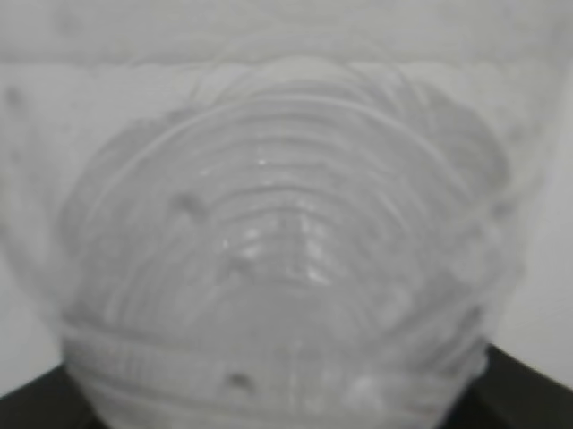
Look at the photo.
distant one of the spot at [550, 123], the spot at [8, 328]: spot at [550, 123]
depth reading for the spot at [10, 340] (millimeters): 229
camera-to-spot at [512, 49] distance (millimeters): 362
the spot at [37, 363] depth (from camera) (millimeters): 218
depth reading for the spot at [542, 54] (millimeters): 359
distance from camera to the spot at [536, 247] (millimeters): 232
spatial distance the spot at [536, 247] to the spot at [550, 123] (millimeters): 117
